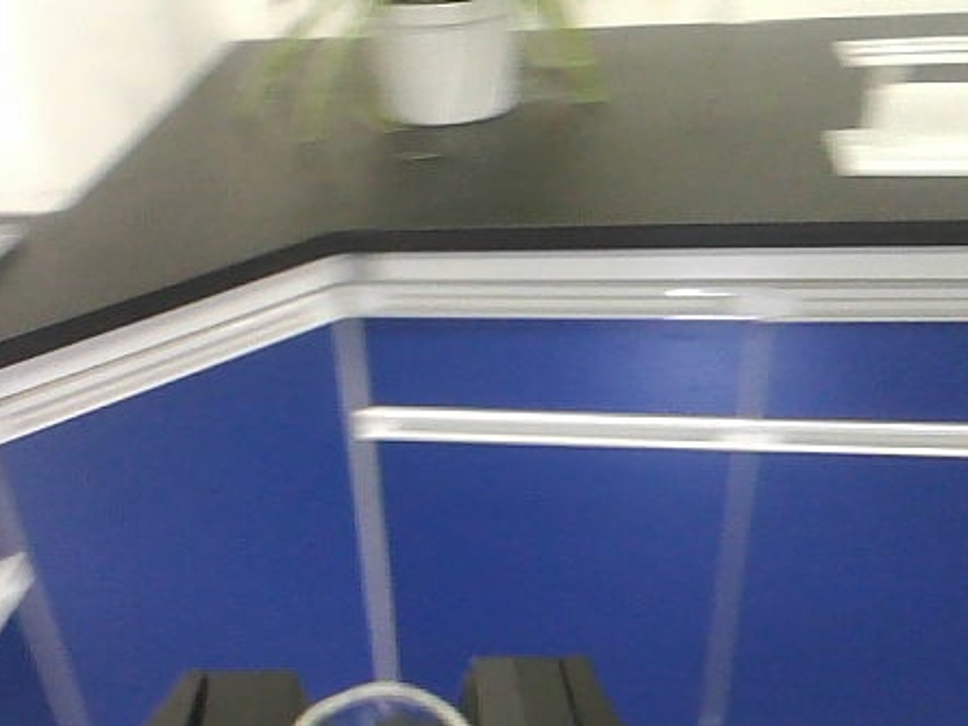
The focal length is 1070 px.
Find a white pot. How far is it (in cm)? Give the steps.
Position in the image: (442, 55)
Endpoints: (375, 65), (516, 60)
Apparent size = √((516 - 375)² + (65 - 60)²) = 141 px
Real size ≈ 15.5 cm
Depth = focal length × real size / apparent size = 1070 × 15.5 / 141 = 117.6 cm
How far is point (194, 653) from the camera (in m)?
1.127
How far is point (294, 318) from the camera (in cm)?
100.8
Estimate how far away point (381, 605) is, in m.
1.275
